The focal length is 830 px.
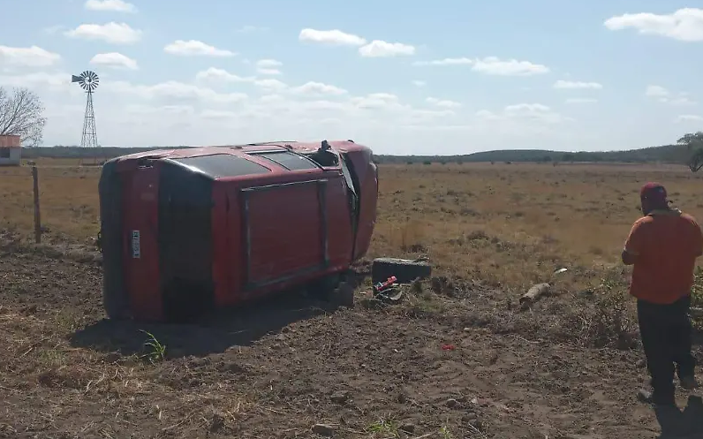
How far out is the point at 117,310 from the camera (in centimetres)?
953

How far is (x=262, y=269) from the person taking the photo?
953cm

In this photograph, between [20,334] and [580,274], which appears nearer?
[20,334]

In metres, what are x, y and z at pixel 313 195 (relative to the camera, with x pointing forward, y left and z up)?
(10.51, 0.47, 0.30)

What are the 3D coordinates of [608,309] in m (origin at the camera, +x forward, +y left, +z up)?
(8.65, -2.72, -0.95)

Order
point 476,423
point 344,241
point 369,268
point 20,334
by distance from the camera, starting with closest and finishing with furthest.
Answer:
point 476,423 → point 20,334 → point 344,241 → point 369,268

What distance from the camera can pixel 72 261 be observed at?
14.1m

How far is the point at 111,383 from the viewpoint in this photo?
7.11 m

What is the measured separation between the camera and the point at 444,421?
238 inches

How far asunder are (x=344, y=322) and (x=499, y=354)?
2.07 m

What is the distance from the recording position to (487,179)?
198 feet

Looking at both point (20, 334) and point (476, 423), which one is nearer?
point (476, 423)

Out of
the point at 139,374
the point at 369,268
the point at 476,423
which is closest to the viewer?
the point at 476,423

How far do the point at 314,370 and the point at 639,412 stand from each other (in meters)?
2.83

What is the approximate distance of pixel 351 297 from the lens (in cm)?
1068

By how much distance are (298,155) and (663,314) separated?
19.3 feet

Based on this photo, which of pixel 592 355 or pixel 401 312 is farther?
pixel 401 312

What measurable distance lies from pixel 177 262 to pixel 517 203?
85.5 ft

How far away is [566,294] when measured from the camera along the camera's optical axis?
35.3 feet

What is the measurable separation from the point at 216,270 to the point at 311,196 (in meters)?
1.96

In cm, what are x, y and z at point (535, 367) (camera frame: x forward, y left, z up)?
(760, -170, -136)

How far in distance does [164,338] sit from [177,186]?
1623mm

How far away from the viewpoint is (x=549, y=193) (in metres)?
42.4
